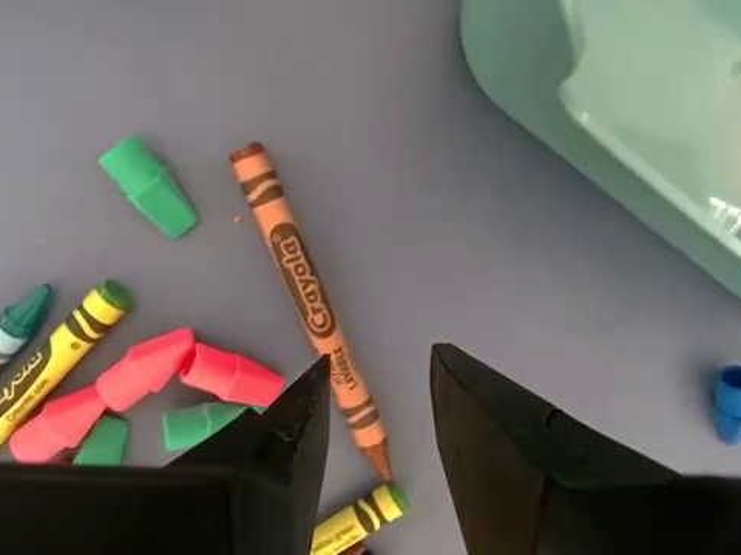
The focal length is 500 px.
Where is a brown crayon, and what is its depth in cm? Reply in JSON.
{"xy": [253, 171], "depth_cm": 11.4}
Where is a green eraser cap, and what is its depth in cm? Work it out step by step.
Position in the image: (135, 168)
Endpoints: (117, 146), (184, 232)
Span in pixels = sqrt((184 - 117)**2 + (232 - 146)**2) = 109 px
Real span ~ 2.4 cm
Depth = focal length * real span / span in pixels = 500 * 2.4 / 109 = 11.0 cm
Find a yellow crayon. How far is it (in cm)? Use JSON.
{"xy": [104, 307], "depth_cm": 11.7}
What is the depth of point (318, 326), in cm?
12.1
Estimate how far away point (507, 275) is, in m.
0.13
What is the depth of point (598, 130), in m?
0.09
